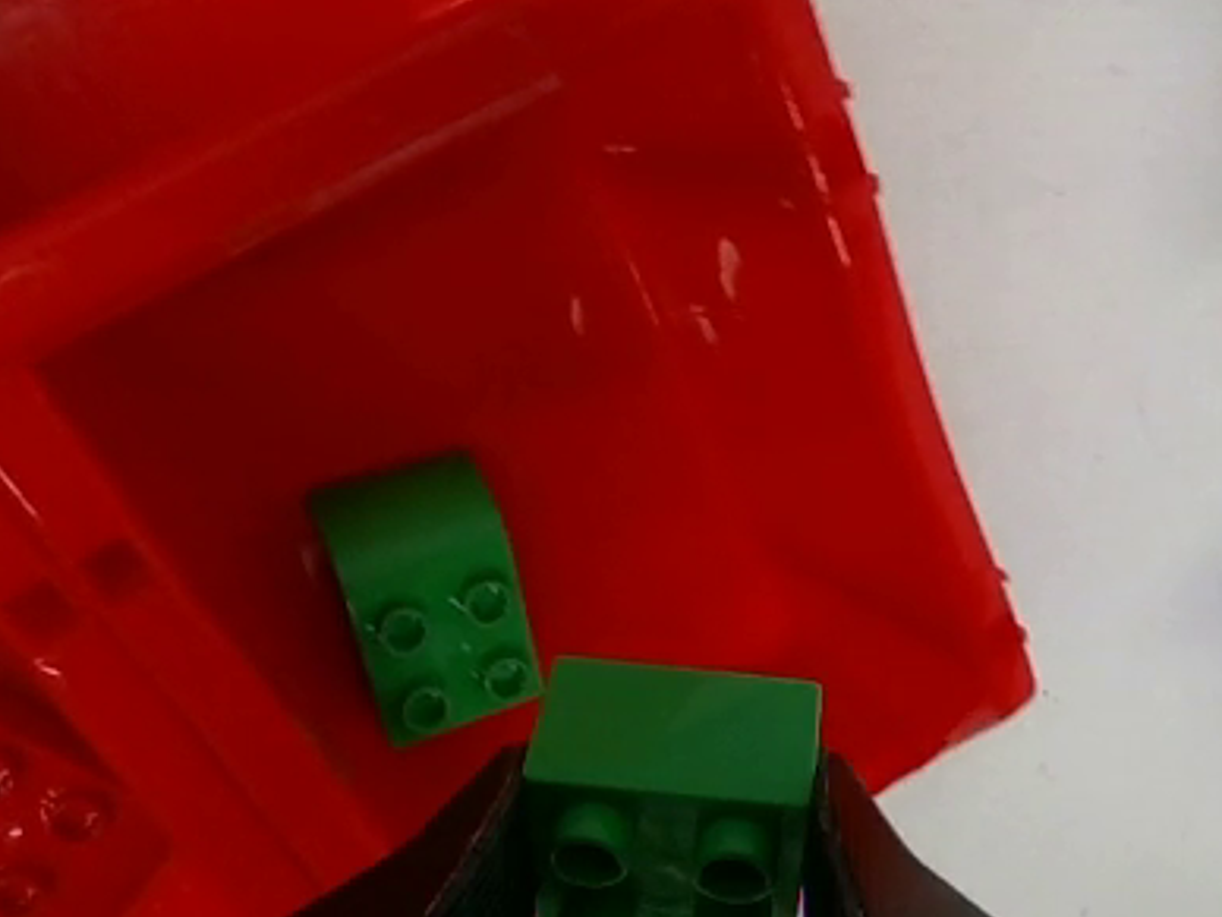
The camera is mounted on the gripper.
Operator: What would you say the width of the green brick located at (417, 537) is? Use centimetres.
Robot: 3.1 cm
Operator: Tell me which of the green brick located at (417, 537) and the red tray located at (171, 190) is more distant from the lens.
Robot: The green brick
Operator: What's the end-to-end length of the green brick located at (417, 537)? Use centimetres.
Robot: 4.8 cm
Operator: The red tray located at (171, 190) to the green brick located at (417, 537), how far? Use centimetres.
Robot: 9.5 cm
